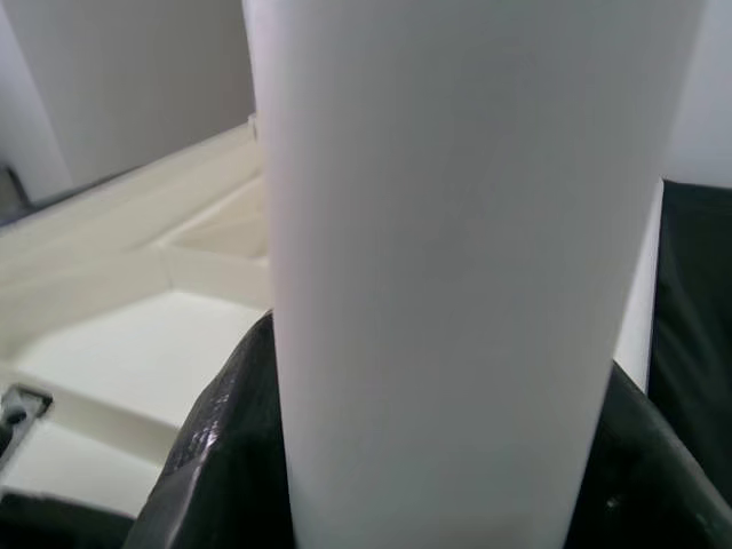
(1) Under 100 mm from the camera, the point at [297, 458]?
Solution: yes
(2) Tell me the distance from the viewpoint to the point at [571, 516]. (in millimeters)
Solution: ~60 mm
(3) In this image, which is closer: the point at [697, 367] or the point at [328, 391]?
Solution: the point at [328, 391]
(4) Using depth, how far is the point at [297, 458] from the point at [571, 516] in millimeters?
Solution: ~37 mm
